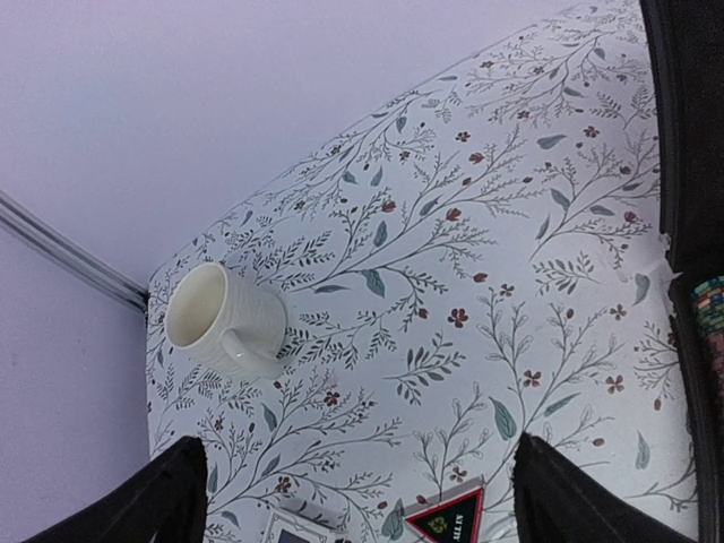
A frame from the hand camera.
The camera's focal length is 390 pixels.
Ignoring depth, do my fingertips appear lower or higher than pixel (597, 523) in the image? higher
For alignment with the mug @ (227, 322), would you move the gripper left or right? left
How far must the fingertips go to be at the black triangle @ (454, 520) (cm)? 19.0 centimeters
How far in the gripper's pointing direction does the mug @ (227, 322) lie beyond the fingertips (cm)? 20.2 centimeters
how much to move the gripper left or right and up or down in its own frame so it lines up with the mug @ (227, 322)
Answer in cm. left 11.3 centimeters and down 9.2 centimeters
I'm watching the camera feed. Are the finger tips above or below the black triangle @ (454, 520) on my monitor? above
